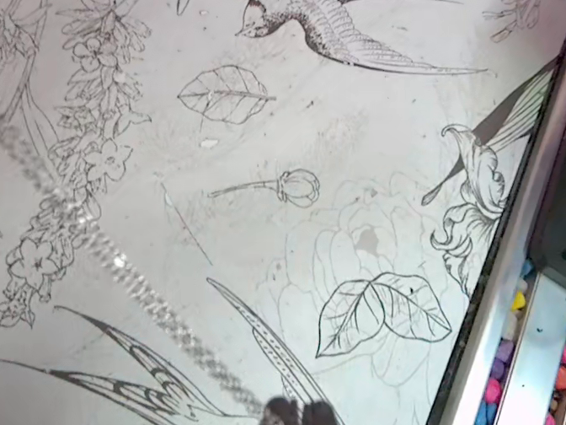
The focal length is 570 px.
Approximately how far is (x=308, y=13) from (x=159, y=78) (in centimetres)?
9.7

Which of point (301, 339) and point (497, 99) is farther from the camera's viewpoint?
point (497, 99)

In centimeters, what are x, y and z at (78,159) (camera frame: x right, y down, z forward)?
(-9.7, -2.6, 27.4)

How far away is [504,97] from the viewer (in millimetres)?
333

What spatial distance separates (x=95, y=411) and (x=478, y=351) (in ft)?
0.560

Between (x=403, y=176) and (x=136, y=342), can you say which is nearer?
(x=136, y=342)

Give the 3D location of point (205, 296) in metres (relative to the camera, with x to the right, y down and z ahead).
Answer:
(-0.034, 0.033, 0.265)

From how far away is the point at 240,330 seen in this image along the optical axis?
26.3 centimetres

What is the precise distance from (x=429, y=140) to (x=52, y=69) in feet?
0.665

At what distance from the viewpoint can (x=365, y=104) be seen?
31.3 cm

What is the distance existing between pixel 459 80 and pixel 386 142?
2.62 inches

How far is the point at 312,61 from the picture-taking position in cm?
31.7

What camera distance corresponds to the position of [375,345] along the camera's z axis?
272 millimetres

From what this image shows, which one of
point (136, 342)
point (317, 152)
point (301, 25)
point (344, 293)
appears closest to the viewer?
point (136, 342)

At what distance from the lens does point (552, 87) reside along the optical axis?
346 mm

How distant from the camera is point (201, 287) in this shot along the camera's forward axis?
0.266 meters

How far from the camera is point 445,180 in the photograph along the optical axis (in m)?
0.306
